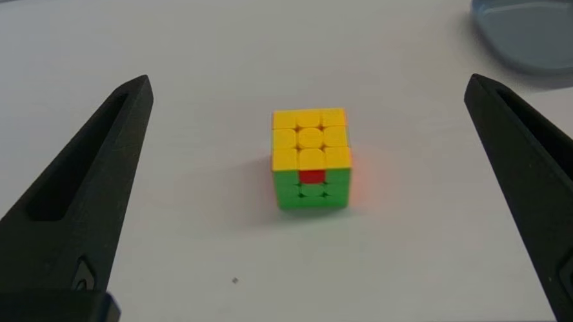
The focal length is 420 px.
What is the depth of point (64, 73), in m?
0.462
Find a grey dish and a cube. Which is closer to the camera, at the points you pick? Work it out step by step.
Grey dish: pixel (553, 32), depth ≈ 43.4 cm
Cube: pixel (310, 131), depth ≈ 30.8 cm
Comparison: 30.8 < 43.4
Closer: cube
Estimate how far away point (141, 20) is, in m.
0.516
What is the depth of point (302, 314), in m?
0.280
